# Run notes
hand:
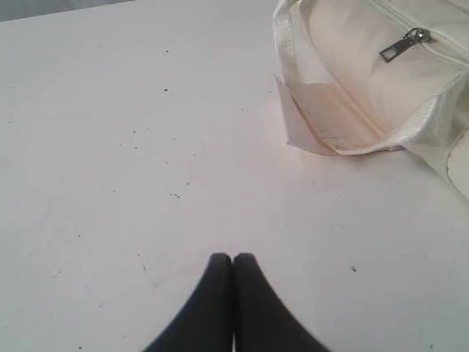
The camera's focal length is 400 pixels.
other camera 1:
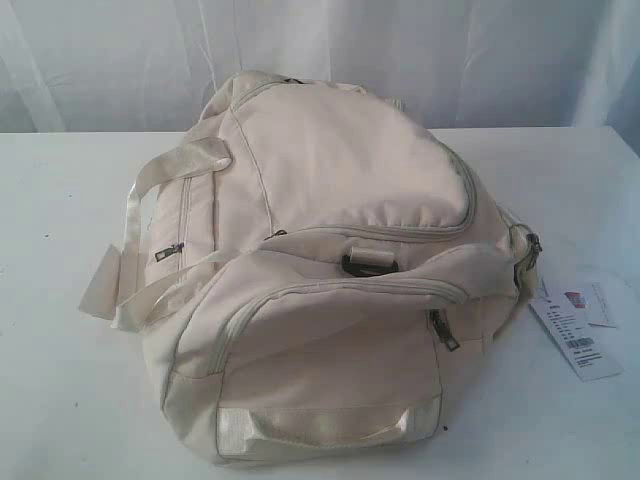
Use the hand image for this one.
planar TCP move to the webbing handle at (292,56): Right 7.3 cm / up 4.1 cm.
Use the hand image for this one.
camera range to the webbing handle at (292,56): 44.9 cm.
